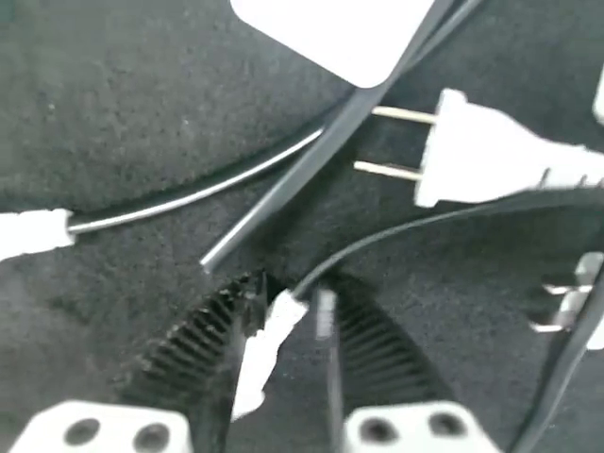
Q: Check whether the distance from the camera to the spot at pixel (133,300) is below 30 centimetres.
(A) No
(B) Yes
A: B
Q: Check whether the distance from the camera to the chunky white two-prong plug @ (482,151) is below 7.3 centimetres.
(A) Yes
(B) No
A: B
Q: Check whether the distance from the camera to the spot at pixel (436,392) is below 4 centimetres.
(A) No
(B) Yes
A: A
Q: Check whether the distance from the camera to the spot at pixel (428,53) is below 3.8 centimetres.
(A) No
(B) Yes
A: A
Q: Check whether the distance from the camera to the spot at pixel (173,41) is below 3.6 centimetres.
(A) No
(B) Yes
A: A
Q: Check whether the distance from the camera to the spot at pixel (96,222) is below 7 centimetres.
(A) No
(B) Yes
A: A
